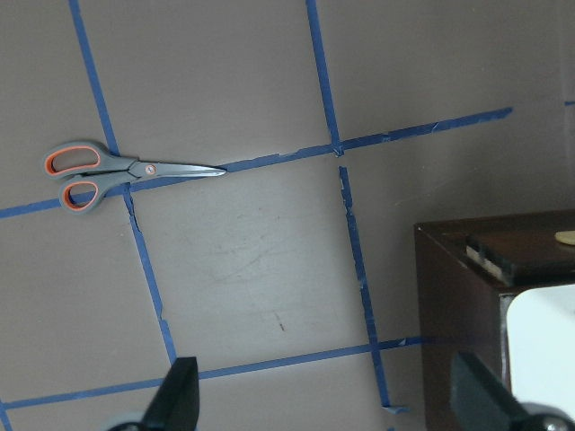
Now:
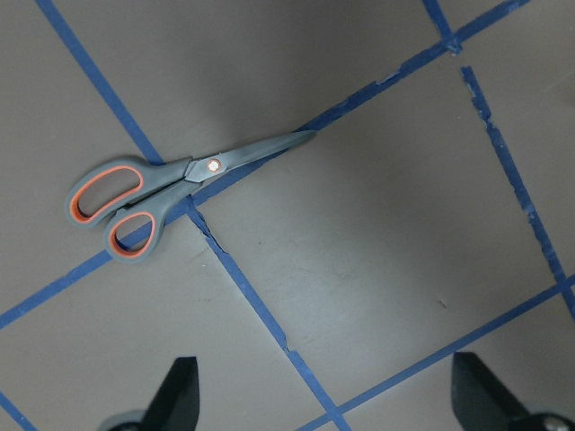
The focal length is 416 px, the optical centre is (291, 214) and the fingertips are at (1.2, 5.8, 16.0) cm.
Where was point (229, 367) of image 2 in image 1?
[115, 314]
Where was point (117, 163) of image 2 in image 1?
[87, 144]
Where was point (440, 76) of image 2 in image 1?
[323, 167]
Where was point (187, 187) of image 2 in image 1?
[127, 177]
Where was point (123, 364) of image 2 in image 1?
[42, 282]
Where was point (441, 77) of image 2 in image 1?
[324, 168]
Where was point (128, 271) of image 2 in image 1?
[68, 219]
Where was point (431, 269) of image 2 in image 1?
[281, 299]
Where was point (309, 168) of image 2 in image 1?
[216, 195]
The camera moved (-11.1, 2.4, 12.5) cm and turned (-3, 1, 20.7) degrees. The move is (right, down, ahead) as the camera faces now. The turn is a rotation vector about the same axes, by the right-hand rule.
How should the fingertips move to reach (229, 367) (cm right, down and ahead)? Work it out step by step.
Match in image 1: (115, 314)
Lens distortion: small
Without the rotation = (115, 314) rotated by (3, -1, -20.7) degrees = (152, 349)
Disparity in x = 152 - 229 = -77 px
Pixels from centre = 152 - 291 = -139 px
Depth = (focal length × move right - pixels from centre × move ahead) / disparity = (416 × (-11.1) - (-139) × 12.5) / (-77) = (-4617.6 - (-1737.5)) / (-77) = -2880.1 / (-77) = 37.4 cm
Right of the camera = (x - centre x) × depth / focal length = (229 - 291) × 37.4 / 416 = -5.6 cm
Down from the camera = (y - centre y) × depth / focal length = (367 - 214) × 37.4 / 416 = 13.8 cm
From the fingertips = (right, down, depth) - fingertips = (-5.6, 13.8, 37.4) - (1.2, 5.8, 16.0) = (-6.8, 8.0, 21.4) cm
Would closing now pinch that exact spot? no
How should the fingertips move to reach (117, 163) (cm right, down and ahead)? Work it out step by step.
Match in image 1: (87, 144)
Lens distortion: small
Without the rotation = (87, 144) rotated by (3, -1, -20.7) degrees = (61, 201)
Disparity in x = 61 - 117 = -56 px
Pixels from centre = 61 - 291 = -230 px
Depth = (focal length × move right - pixels from centre × move ahead) / disparity = (416 × (-11.1) - (-230) × 12.5) / (-56) = (-4617.6 - (-2875)) / (-56) = -1742.6 / (-56) = 31.1 cm
Right of the camera = (x - centre x) × depth / focal length = (117 - 291) × 31.1 / 416 = -13.0 cm
Down from the camera = (y - centre y) × depth / focal length = (163 - 214) × 31.1 / 416 = -3.8 cm
From the fingertips = (right, down, depth) - fingertips = (-13.0, -3.8, 31.1) - (1.2, 5.8, 16.0) = (-14.2, -9.6, 15.1) cm
Would closing now pinch that exact spot? no
